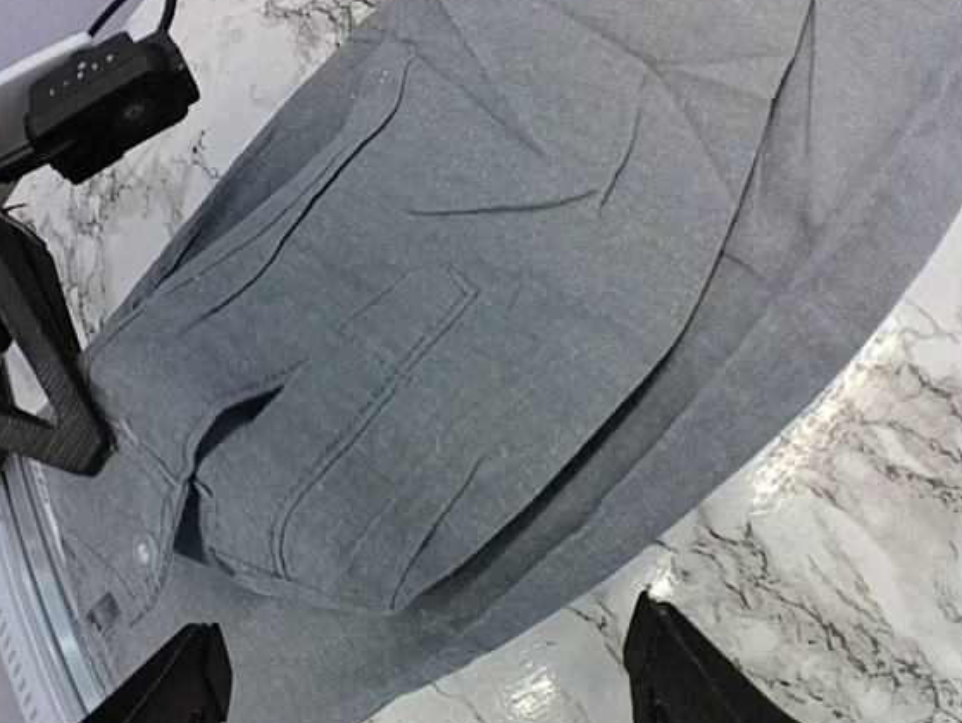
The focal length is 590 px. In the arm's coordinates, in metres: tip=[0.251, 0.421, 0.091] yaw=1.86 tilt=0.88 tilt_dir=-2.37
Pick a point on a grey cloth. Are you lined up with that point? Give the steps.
Grey cloth: at (857, 171)
Spot straight below the gripper: (529, 609)
Error right in the image ≈ 0.108 m
Error up in the image ≈ 0.108 m
Image right, in the arm's axes = (cos(yaw), sin(yaw)) = (cos(1.86), sin(1.86)) = (-0.285, 0.958)
Image up, in the arm's axes = (-sin(yaw), cos(yaw)) = (-0.958, -0.285)
Move = error right × image right + error up × image up = 0.108 × (-0.285, 0.958) + 0.108 × (-0.958, -0.285) = (-0.134, 0.073) m
New position = tip + move = (0.251, 0.421) + (-0.134, 0.073) = (0.117, 0.494) m
Length of the move = √((-0.134)² + 0.073²) = 0.153 m
Lined up (within 0.02 m)? 0.153 ≥ 0.02, so no
